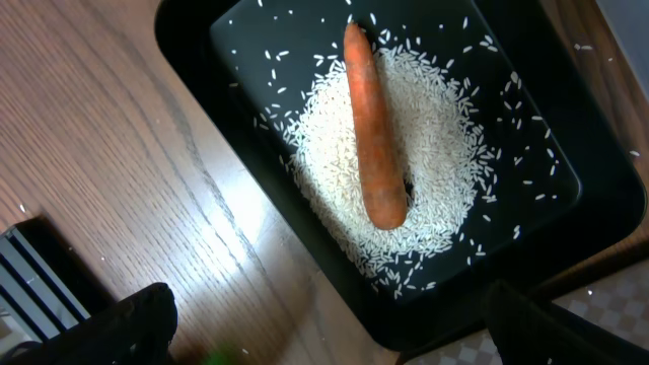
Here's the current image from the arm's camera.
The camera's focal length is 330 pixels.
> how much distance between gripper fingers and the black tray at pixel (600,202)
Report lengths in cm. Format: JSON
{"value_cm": 22.0}
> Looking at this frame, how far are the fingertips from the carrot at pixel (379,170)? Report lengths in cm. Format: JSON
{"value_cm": 12.8}
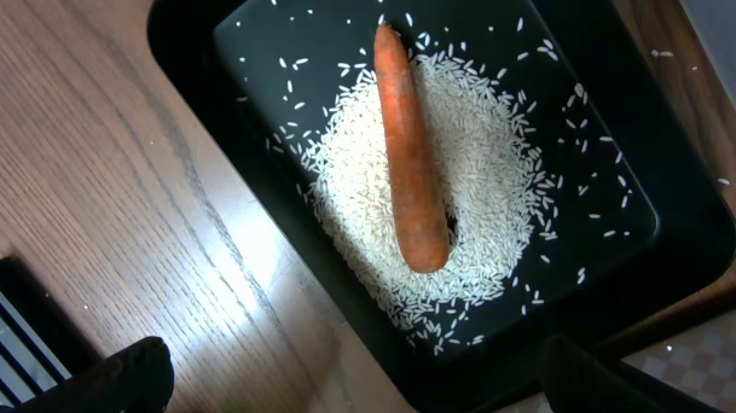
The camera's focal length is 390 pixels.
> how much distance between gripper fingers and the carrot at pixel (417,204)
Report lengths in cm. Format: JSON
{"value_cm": 12.3}
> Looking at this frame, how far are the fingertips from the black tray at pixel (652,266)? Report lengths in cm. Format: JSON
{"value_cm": 21.3}
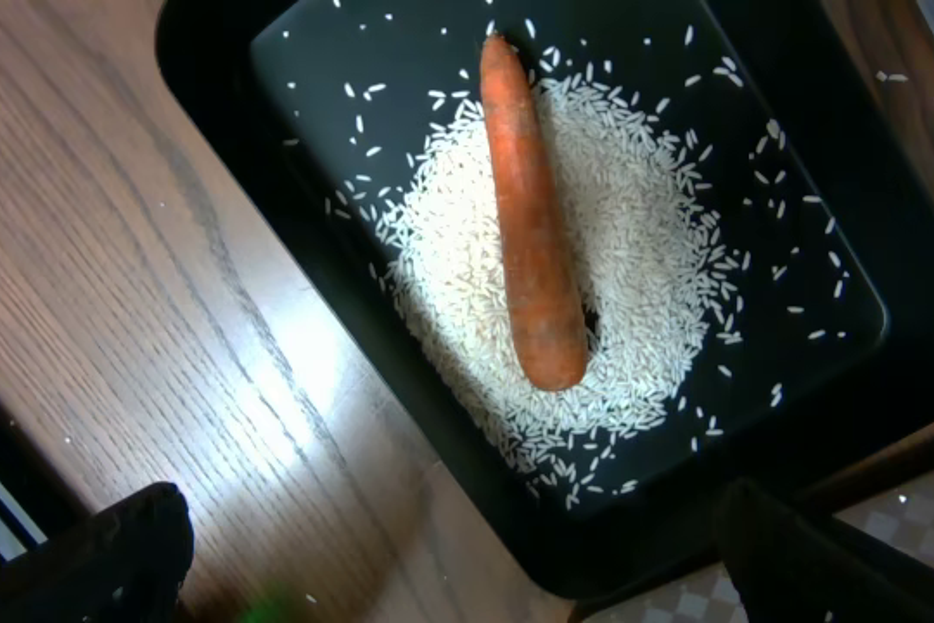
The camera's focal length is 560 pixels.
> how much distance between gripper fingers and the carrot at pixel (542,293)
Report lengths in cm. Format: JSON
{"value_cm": 12.6}
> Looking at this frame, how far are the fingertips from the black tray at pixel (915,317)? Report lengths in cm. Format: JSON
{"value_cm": 21.9}
